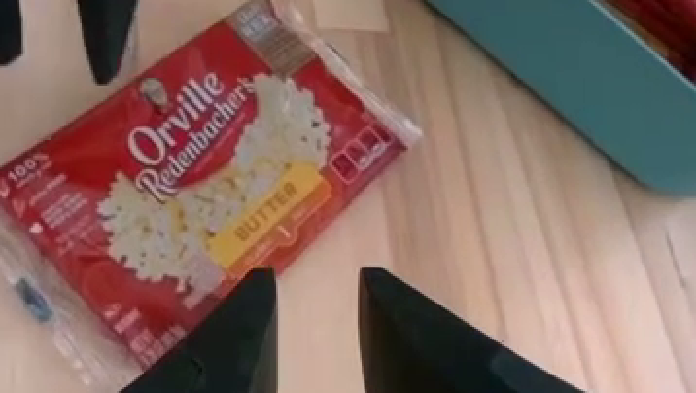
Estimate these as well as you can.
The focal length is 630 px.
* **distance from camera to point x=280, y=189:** 28.3 centimeters
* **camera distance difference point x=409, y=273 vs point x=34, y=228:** 6.2 centimeters
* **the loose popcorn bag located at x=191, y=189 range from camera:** 26.5 centimeters
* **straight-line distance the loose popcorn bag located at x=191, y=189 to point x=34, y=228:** 6.6 centimeters
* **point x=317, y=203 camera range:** 28.7 centimeters
